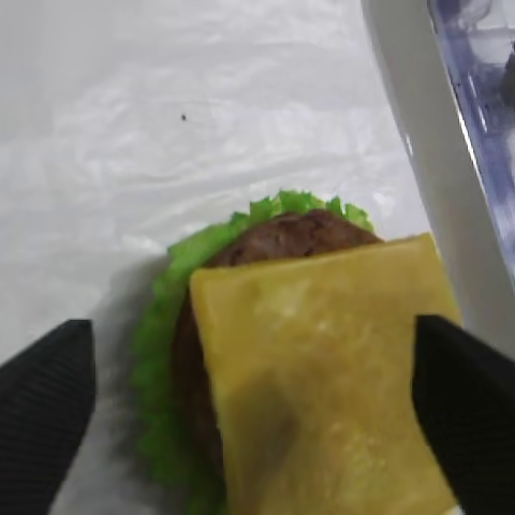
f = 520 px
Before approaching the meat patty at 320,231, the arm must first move 0.021 meters right and 0.010 meters up.
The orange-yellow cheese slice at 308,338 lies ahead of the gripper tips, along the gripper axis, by 0.028 meters.
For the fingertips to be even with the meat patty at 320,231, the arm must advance 0.052 meters.
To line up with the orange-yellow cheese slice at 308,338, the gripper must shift right.
